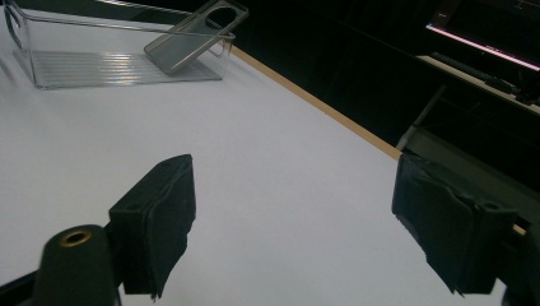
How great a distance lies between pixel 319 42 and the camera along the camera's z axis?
1507mm

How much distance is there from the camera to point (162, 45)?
38.9cm

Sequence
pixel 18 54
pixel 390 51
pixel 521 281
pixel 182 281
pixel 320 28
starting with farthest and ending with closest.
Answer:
1. pixel 320 28
2. pixel 390 51
3. pixel 18 54
4. pixel 182 281
5. pixel 521 281

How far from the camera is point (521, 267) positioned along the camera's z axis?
0.198 feet

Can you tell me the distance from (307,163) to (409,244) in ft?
0.453

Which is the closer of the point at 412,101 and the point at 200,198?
the point at 200,198

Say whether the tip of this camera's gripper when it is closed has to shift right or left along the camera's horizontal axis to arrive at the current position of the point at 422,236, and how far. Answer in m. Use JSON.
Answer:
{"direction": "right", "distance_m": 0.037}

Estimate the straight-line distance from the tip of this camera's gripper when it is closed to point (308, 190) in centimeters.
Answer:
19.3

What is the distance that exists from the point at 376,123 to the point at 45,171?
1.782 meters

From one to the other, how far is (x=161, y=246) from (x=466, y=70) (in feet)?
5.144

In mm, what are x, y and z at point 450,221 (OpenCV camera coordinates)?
(47, 18, 71)

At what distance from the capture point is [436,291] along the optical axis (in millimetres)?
241

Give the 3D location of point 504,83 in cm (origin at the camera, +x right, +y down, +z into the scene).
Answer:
(101.3, -29.8, 118.1)

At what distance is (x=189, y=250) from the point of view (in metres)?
0.198

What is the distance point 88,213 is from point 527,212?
1.877m

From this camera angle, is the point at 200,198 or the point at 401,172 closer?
the point at 401,172

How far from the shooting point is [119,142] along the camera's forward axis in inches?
10.42

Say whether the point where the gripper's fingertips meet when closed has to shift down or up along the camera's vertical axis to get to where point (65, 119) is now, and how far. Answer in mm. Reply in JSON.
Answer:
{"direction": "up", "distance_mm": 39}

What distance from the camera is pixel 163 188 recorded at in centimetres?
7.1

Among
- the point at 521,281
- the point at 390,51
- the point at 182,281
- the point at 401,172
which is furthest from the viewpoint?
the point at 390,51

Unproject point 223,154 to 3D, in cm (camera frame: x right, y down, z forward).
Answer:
(-5.0, 0.2, 30.0)

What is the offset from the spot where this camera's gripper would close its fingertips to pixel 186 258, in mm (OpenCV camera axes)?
(-67, 67, 81)

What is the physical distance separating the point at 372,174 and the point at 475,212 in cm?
32.3

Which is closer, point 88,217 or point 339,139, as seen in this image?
point 88,217

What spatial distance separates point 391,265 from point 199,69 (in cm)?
38.2

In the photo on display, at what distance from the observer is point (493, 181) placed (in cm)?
145.8

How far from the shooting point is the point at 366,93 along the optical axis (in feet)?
5.551
